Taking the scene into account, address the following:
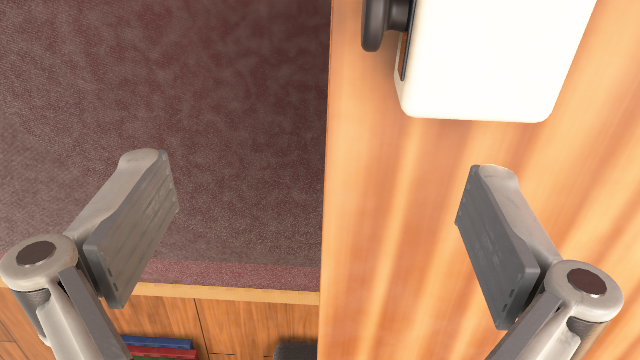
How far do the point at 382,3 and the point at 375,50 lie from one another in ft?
0.082

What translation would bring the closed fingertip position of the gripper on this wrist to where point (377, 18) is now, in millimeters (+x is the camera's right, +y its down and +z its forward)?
(28, -77, 53)

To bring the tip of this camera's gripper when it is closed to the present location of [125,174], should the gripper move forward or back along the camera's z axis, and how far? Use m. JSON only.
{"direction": "back", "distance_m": 0.020}

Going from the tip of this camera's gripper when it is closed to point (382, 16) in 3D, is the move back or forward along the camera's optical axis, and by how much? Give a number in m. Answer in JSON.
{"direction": "forward", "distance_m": 0.052}

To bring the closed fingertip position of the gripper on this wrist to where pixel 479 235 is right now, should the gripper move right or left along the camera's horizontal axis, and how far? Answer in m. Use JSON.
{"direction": "right", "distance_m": 0.048}

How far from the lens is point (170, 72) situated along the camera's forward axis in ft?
3.433

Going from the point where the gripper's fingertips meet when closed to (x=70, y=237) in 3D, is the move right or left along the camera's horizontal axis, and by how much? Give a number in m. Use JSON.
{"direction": "left", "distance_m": 0.059}

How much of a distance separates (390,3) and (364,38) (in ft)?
0.067

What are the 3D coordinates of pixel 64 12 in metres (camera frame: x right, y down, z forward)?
(-0.612, -0.401, 0.969)

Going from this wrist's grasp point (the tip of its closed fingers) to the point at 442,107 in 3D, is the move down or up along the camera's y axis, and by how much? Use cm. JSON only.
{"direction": "up", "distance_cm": 4.0}

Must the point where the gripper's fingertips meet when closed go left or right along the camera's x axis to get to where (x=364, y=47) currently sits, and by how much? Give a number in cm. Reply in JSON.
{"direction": "right", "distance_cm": 2.4}

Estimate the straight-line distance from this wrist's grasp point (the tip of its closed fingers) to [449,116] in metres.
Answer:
0.110

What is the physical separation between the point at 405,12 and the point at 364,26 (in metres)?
0.022

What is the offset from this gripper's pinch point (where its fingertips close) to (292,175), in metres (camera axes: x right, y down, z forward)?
(-0.082, -0.015, 1.086)

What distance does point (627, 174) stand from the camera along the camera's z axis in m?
0.290

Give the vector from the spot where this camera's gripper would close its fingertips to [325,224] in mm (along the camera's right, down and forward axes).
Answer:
(5, 35, 196)

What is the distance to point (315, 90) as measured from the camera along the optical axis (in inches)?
41.61

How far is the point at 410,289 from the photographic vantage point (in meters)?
0.376

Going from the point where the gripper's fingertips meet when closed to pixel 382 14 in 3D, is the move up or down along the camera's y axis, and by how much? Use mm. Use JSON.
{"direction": "up", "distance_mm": 79}

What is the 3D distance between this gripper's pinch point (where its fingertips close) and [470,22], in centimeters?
11.3
